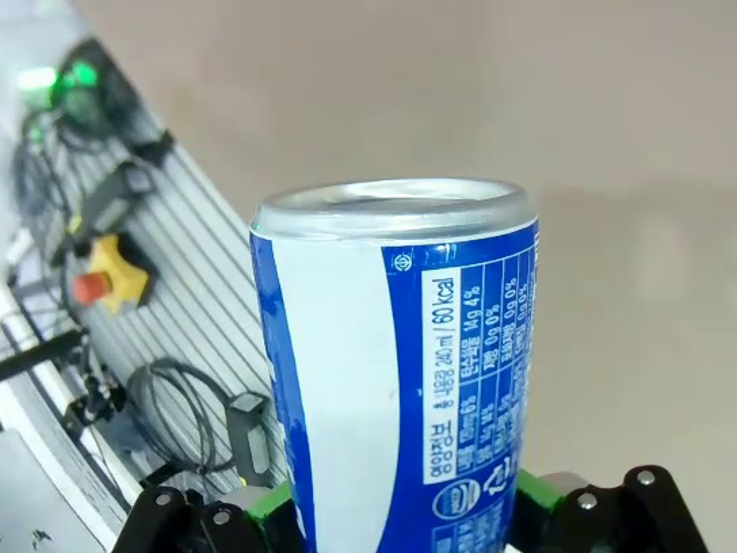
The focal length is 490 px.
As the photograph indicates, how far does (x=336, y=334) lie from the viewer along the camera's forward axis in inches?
3.07

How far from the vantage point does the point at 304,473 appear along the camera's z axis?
89 mm

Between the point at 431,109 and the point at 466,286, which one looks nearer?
the point at 466,286

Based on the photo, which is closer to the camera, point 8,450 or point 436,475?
point 436,475

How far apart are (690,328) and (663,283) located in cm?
3.0

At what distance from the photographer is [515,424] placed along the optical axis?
0.090 metres

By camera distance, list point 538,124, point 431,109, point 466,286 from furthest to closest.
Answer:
point 431,109 → point 538,124 → point 466,286

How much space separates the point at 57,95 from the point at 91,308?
336 millimetres

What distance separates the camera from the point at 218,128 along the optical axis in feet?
1.100

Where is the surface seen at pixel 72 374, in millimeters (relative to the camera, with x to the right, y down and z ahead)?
(-497, 160, 728)

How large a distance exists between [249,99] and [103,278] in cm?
38.9

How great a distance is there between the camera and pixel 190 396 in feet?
2.183

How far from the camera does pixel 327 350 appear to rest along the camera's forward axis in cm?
7.9

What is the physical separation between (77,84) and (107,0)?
0.822 feet

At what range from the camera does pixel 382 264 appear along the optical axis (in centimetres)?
7.3

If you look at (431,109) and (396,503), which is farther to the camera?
(431,109)

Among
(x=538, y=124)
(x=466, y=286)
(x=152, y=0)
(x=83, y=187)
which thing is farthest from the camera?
(x=83, y=187)

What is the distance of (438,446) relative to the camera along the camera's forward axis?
0.267ft

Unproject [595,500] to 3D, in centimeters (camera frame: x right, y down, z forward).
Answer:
(5.1, 5.1, 9.8)

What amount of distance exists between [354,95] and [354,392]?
9.38 inches

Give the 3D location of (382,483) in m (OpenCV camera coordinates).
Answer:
(0.002, 0.036, 0.083)

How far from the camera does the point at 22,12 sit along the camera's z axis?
594 millimetres

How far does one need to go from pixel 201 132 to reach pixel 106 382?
58.8 cm
